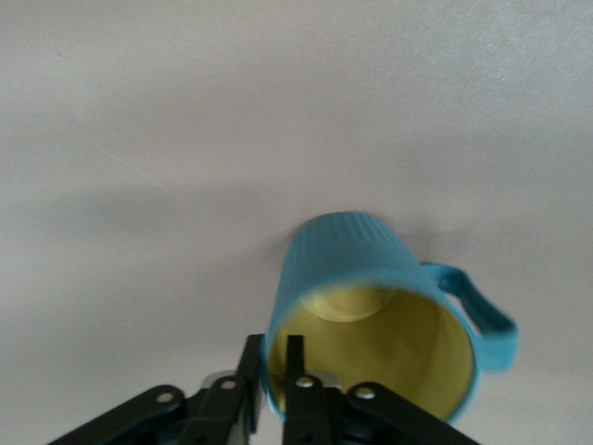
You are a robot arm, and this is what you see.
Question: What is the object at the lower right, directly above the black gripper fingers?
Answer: A mug with a handle

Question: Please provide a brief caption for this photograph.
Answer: Blue mug beside a black gripper

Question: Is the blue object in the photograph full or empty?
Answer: The blue object is empty.

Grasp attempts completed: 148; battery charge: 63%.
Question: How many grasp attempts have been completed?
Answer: A total of 148 grasp attempts have been completed.

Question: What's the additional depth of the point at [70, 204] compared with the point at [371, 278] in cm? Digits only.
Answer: 8.2

